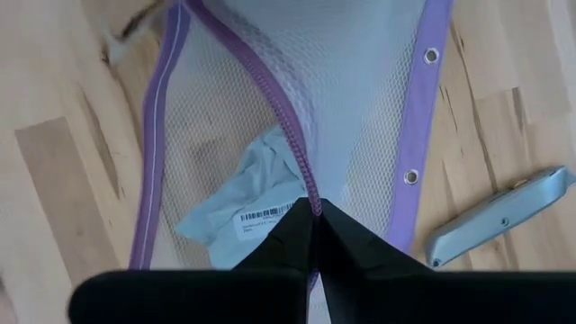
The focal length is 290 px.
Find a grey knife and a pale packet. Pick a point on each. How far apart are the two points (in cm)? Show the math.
Grey knife: pixel (499, 216), depth ≈ 25.4 cm
Pale packet: pixel (247, 211), depth ≈ 24.2 cm
Gap in the image plane ≈ 22.1 cm
Depth gap = 25.4 - 24.2 = 1.2 cm
Total distance = sqrt(gap in the image plane^2 + depth gap^2) = sqrt(22.1^2 + 1.2^2) = 22.1 cm
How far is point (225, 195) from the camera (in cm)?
24.4
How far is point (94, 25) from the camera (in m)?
0.24
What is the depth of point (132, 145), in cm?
25.1
